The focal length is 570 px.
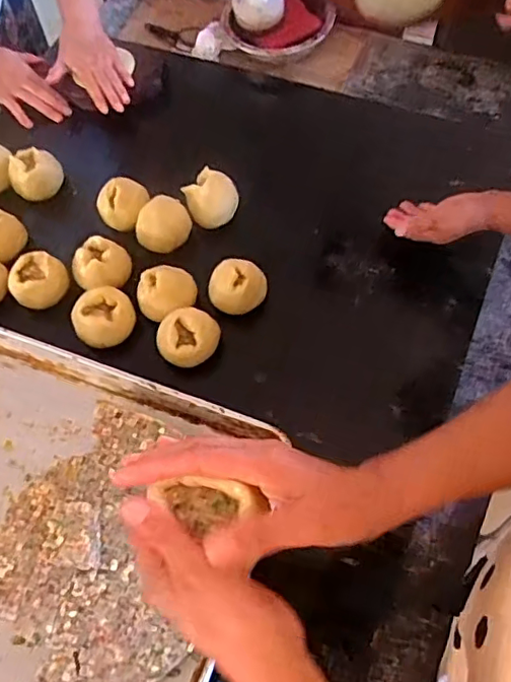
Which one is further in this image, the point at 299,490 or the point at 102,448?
the point at 102,448

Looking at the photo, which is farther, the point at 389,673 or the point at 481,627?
the point at 389,673

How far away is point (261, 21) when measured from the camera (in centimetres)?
98.2

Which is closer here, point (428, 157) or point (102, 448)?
point (102, 448)

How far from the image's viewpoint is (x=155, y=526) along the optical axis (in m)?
0.332

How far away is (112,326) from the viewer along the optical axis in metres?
0.742

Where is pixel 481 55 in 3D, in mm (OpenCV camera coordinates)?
(402, -506, 1022)

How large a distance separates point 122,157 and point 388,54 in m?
0.507

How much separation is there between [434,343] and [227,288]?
282 millimetres

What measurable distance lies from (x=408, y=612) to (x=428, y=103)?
0.782 meters

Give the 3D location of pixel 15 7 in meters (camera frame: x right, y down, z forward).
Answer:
(-0.453, -0.629, 1.143)

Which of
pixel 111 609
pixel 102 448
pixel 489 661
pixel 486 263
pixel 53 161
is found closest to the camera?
pixel 489 661

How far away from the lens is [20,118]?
978 mm

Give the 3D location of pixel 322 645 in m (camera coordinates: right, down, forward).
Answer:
(0.072, 0.325, 0.584)

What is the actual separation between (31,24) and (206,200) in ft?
2.485

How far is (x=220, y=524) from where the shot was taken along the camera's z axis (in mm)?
333

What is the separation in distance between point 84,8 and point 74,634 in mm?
935

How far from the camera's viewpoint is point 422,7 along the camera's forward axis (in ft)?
2.079

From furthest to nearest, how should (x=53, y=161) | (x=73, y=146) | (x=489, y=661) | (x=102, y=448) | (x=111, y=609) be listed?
(x=73, y=146), (x=53, y=161), (x=102, y=448), (x=111, y=609), (x=489, y=661)

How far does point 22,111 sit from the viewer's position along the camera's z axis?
3.208 feet

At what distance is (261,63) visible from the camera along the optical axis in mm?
987

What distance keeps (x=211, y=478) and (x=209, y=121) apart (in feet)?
3.069

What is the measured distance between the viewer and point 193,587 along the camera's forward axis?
309 millimetres
